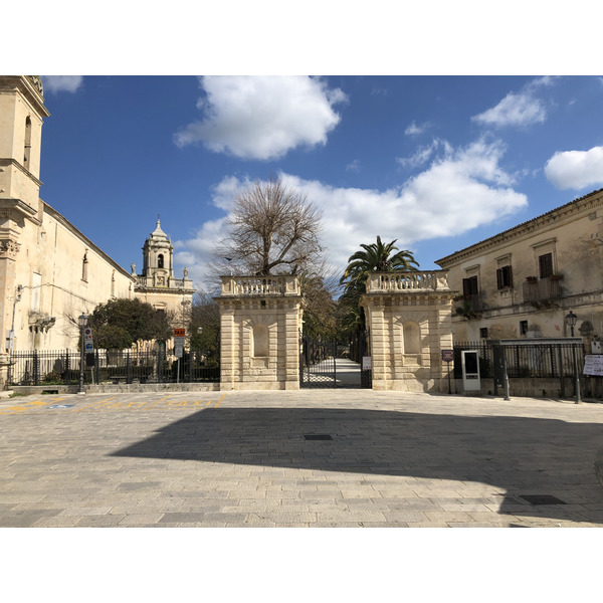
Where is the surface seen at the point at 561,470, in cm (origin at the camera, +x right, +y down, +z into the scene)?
(378, 247, 616)

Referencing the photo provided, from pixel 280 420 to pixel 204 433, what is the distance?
2203 mm

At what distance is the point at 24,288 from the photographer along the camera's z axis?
2350cm

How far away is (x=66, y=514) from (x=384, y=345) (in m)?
14.8

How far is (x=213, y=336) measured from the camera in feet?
91.7

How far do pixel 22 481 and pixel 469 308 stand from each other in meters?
28.0

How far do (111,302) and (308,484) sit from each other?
3834cm

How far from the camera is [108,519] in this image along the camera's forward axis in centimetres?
438

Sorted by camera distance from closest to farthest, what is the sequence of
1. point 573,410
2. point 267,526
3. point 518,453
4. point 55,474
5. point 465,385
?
point 267,526 < point 55,474 < point 518,453 < point 573,410 < point 465,385

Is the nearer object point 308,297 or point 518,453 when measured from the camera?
point 518,453

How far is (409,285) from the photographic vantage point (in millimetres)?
18328

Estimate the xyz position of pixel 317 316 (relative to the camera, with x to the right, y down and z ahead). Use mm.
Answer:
(1058, 990, 28750)

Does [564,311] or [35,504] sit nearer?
[35,504]

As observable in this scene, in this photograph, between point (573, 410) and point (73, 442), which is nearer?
point (73, 442)

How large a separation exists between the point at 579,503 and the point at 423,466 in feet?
6.74

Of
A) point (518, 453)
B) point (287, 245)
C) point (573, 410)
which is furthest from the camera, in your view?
point (287, 245)

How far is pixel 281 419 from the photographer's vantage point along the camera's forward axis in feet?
35.6

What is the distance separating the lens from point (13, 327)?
861 inches

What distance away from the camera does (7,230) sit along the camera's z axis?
70.0 feet

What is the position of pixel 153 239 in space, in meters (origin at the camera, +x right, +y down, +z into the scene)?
(-22.89, -9.54, 65.38)

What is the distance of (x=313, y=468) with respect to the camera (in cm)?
630

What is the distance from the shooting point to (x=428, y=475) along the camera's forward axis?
5.90 metres

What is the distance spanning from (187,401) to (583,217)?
20.6 m
